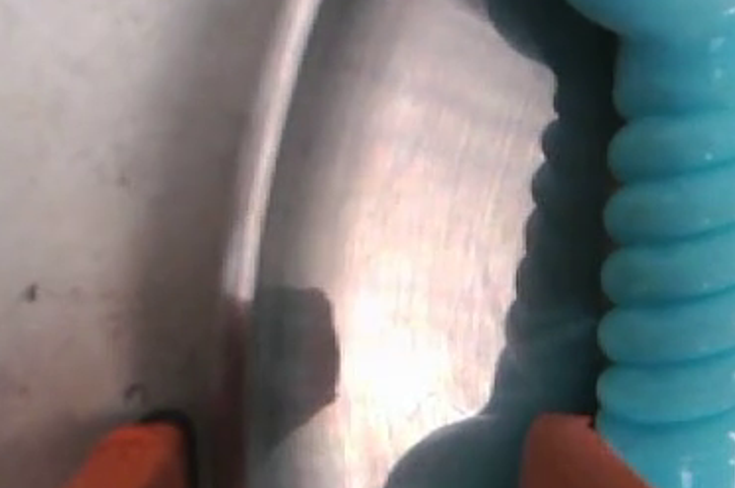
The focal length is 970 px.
Question: the move, not forward, that aims the claw at the plate at column 395, row 189?
Answer: 0.2 inches right, 1.2 inches up

